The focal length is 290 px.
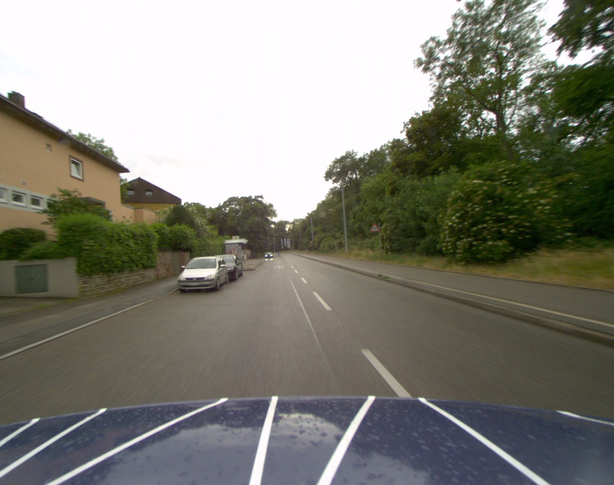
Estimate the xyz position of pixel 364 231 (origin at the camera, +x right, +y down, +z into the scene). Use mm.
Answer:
(7614, -1419, 41032)

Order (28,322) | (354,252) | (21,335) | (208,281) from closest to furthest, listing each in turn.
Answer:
(21,335) < (28,322) < (208,281) < (354,252)

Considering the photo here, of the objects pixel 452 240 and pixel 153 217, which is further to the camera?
pixel 153 217

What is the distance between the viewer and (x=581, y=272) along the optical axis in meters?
9.11

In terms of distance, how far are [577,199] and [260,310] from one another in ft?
66.5

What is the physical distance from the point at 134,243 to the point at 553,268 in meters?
16.6

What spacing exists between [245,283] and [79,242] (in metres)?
7.43

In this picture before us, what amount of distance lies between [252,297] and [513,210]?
1179cm

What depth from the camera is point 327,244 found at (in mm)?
48894

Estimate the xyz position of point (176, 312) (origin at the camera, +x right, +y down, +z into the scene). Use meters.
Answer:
(-3.79, 2.02, 7.78)

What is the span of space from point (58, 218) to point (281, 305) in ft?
36.9

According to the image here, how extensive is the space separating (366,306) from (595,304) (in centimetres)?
484

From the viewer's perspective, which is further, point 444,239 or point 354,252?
point 354,252

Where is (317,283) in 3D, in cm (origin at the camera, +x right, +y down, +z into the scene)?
(42, 197, 1376)

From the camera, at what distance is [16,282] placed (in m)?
9.62

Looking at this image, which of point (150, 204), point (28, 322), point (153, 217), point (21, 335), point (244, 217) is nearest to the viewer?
point (21, 335)

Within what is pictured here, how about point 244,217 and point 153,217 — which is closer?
point 153,217

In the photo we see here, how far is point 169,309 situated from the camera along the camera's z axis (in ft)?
26.9

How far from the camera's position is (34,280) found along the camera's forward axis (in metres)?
9.71

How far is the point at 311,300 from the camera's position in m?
9.42

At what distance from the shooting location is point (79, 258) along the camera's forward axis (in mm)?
9868

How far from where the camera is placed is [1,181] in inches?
456

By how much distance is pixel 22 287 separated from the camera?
9.66 metres
